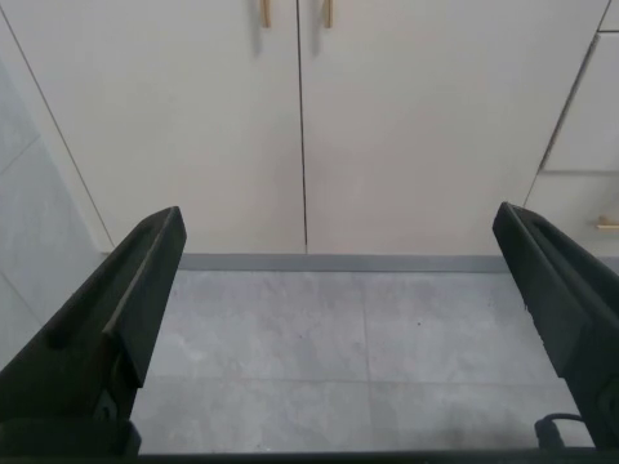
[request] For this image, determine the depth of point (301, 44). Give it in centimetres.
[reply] Approximately 61.7 cm.
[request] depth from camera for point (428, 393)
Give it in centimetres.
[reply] 80.3 cm.
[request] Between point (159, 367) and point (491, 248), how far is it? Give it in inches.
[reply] It comes to 29.1 in.
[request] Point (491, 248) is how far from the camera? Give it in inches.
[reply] 35.2 in or so.
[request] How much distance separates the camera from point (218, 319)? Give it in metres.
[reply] Approximately 0.938 m.
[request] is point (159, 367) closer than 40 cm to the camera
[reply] no
